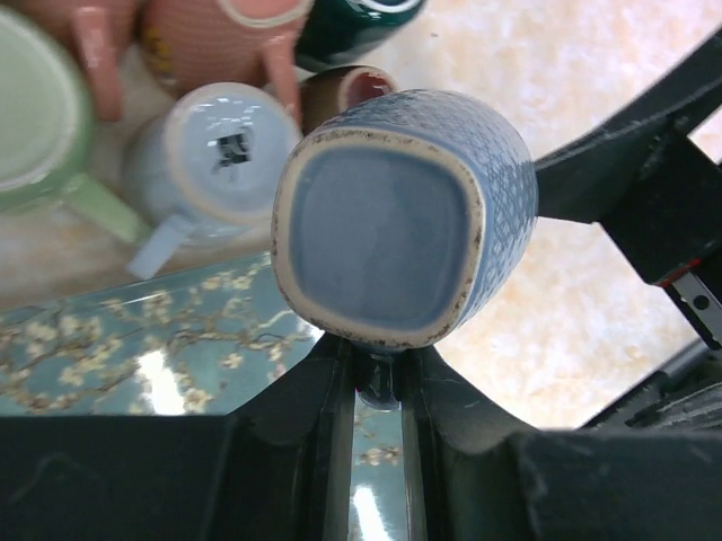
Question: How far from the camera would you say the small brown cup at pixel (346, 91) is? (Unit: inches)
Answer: approx. 10.3 in

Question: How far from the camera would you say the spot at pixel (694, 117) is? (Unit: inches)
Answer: approx. 7.0 in

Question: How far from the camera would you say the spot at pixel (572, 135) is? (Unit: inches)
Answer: approx. 19.1 in

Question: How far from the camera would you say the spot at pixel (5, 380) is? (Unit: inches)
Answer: approx. 10.2 in

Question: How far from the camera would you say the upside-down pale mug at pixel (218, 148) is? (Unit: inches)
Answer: approx. 9.0 in

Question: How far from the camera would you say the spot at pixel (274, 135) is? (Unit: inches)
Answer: approx. 9.3 in

